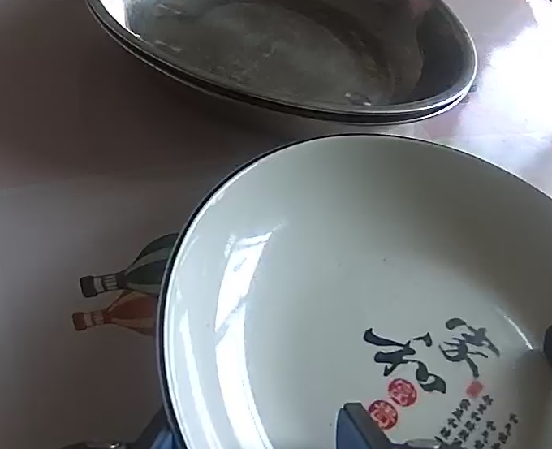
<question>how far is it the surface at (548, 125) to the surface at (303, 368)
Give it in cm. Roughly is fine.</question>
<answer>25 centimetres</answer>
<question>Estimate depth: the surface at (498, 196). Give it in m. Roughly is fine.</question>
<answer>0.22 metres</answer>
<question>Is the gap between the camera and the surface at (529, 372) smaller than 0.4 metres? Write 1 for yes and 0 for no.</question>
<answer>1</answer>
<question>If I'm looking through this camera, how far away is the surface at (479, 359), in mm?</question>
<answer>197 millimetres</answer>
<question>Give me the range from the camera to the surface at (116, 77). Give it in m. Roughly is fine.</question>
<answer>0.27 metres</answer>
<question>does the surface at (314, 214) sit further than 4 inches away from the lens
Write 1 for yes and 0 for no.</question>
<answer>1</answer>
